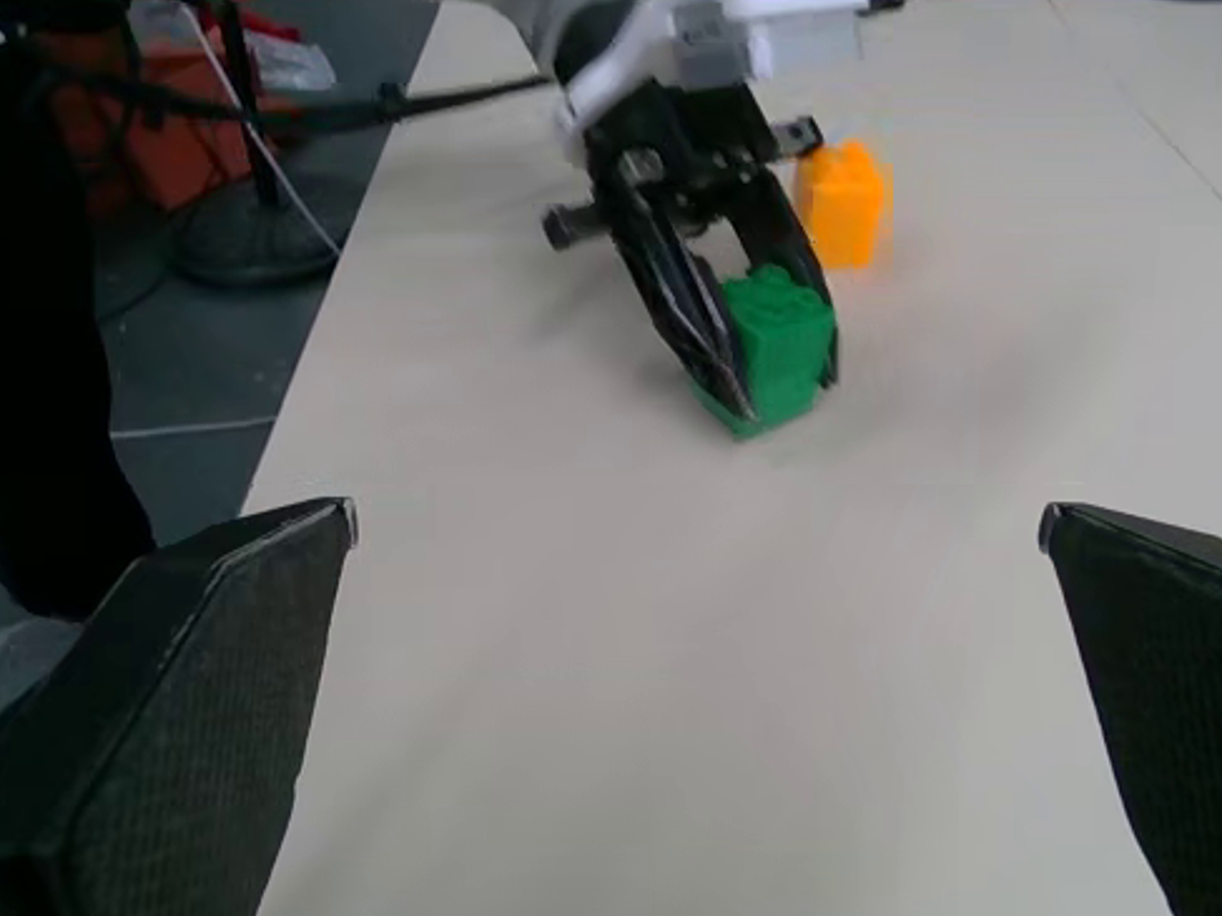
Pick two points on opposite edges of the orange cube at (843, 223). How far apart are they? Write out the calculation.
Actual size ~ 4.9 cm
Edge pixels: (843, 141), (843, 269)
Size in pixels = 269 - 141 = 128 px
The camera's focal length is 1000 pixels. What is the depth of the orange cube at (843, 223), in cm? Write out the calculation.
Depth = focal length * actual size / size in pixels = 1000 * 4.9 / 128 = 38.3 cm
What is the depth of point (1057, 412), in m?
0.332
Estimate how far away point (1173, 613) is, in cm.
7.8
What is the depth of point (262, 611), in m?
0.078
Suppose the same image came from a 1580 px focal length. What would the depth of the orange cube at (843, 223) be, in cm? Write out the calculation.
Depth = focal length * actual size / size in pixels = 1580 * 4.9 / 128 = 60.5 cm
